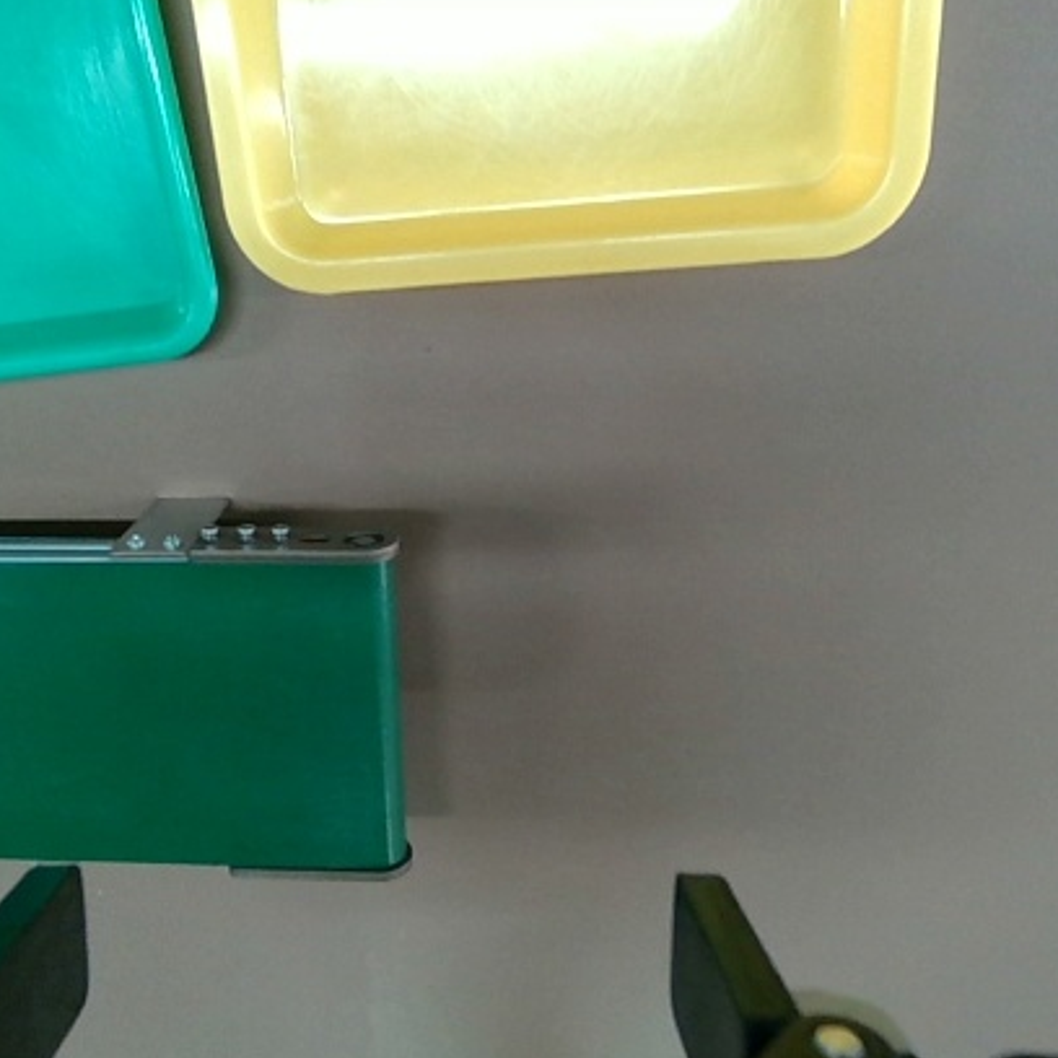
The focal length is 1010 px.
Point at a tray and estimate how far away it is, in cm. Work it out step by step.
Position in the image: (462, 94)
Opposite edges: (208, 99), (932, 99)
Span in pixels = 932 - 208 = 724 px
Physical span: about 26.6 cm
Depth = focal length * physical span / span in pixels = 1010 * 26.6 / 724 = 37.1 cm
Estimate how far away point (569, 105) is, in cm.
39.2
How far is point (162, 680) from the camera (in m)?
0.42
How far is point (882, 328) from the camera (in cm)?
41.8
